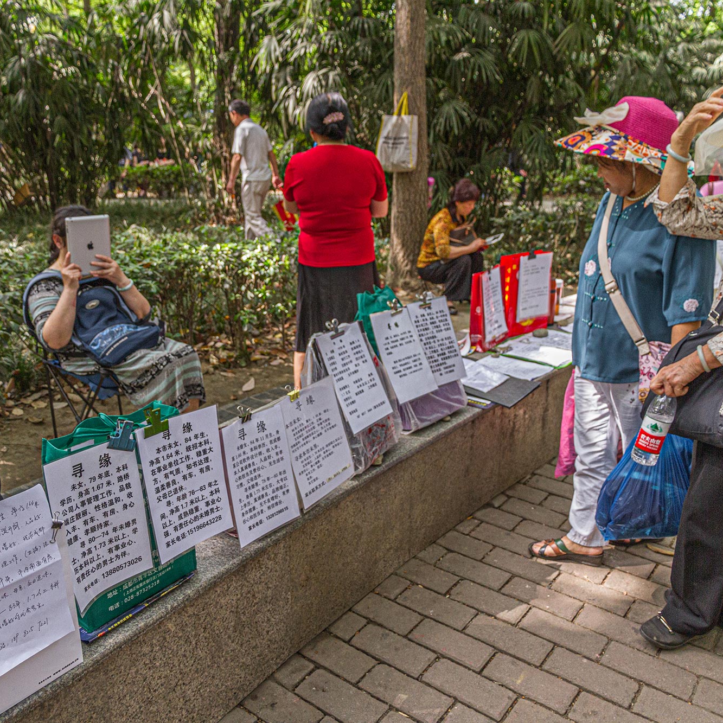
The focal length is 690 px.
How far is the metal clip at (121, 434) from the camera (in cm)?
185.8
